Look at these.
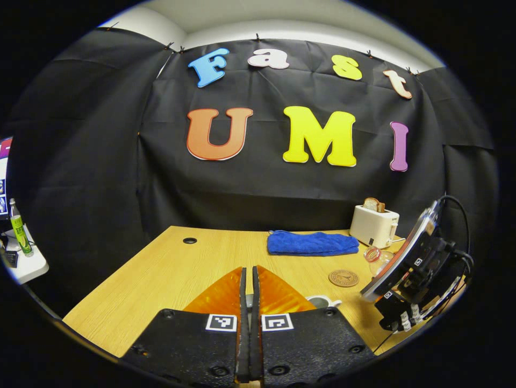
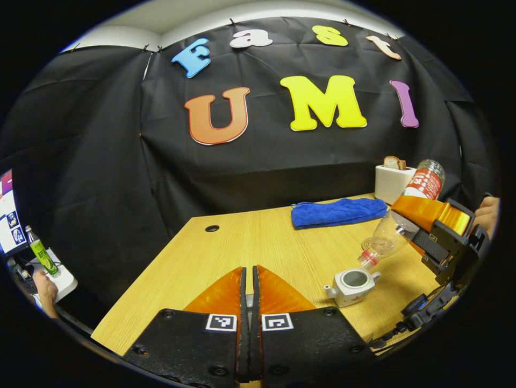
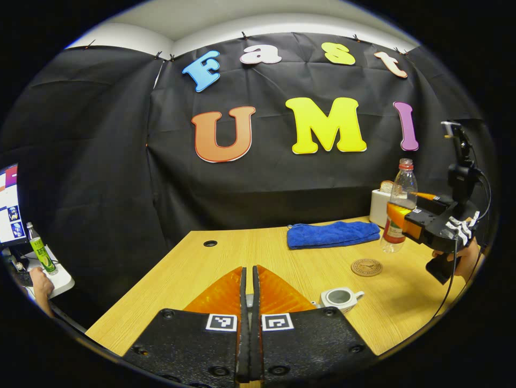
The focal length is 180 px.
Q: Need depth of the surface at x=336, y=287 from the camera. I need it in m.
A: 0.299
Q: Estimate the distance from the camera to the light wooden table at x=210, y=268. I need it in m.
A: 0.410
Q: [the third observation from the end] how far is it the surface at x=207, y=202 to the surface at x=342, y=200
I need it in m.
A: 0.584
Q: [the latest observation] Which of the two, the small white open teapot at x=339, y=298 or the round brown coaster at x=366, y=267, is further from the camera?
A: round brown coaster
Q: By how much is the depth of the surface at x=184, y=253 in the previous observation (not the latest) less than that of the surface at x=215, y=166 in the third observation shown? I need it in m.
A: 0.291
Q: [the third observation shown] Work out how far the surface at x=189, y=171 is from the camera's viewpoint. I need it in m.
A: 0.709
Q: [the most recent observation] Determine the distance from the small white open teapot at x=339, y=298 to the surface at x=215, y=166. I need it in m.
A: 0.678
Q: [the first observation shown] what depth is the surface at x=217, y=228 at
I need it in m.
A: 0.727
